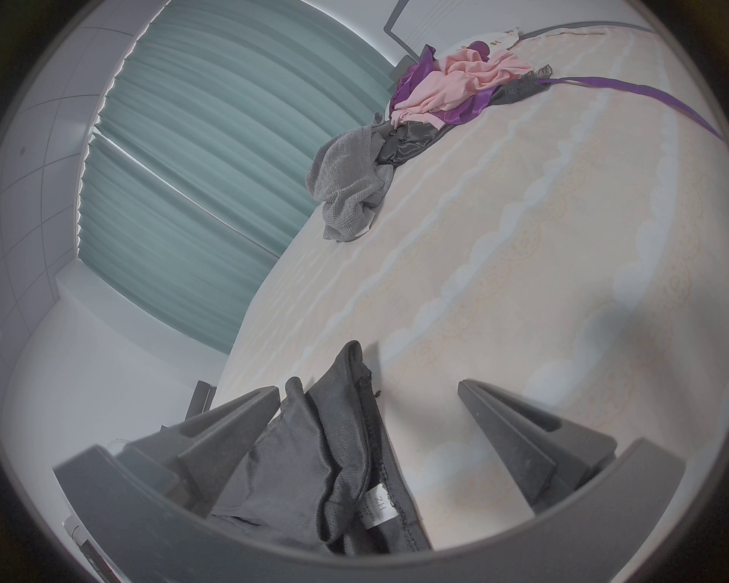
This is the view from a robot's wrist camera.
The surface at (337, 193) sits 254 millimeters from the camera.
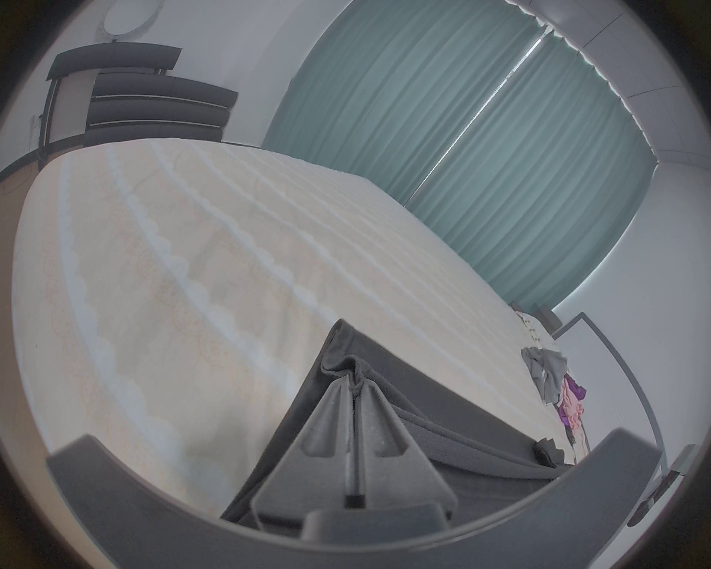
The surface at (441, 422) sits 148 millimeters from the camera.
